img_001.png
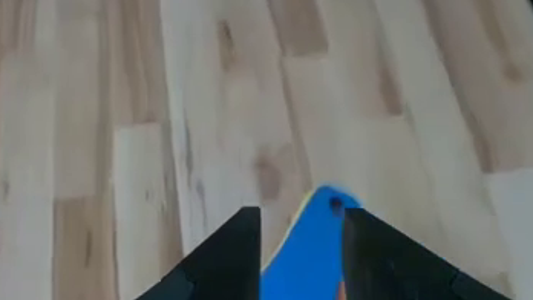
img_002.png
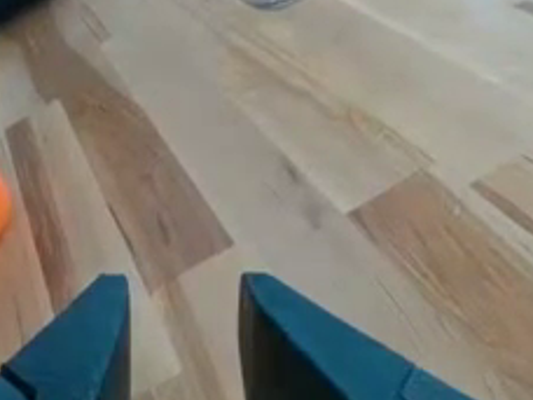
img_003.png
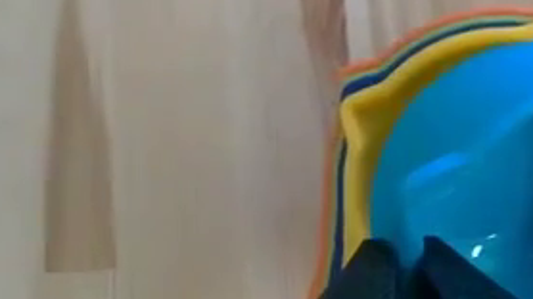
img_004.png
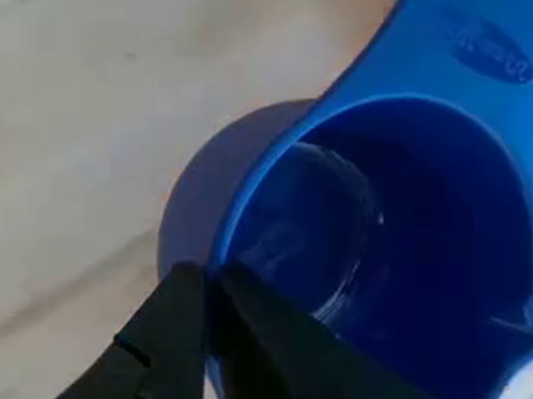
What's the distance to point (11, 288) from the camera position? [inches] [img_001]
12.8 in
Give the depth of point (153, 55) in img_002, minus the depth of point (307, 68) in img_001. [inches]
4.2 in
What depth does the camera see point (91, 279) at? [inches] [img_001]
12.9 in
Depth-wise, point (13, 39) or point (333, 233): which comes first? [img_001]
point (333, 233)
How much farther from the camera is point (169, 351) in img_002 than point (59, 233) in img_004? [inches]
4.5 in
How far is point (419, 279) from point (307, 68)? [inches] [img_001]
13.3 in
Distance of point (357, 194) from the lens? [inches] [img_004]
6.0 in
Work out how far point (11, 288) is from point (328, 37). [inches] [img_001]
11.8 in
